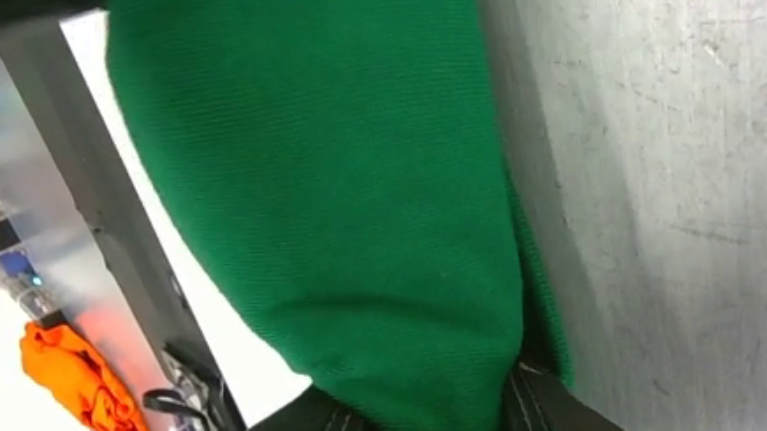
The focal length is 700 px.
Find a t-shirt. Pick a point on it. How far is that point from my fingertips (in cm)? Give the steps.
Where the fingertips would meet: pixel (431, 341), depth ≈ 14.9 cm
T-shirt: pixel (308, 134), depth ≈ 10.0 cm
Ahead = object depth - fingertip depth = 10.0 - 14.9 = -4.9 cm
Right of the fingertips ≈ -1.7 cm
Down from the fingertips ≈ -3.6 cm
Distance = √(ahead² + right² + down²) = √((-4.9)² + (-1.7)² + (-3.6)²) = 6.3 cm
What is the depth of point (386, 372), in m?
0.104
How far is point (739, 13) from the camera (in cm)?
8.3
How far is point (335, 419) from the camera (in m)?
0.095
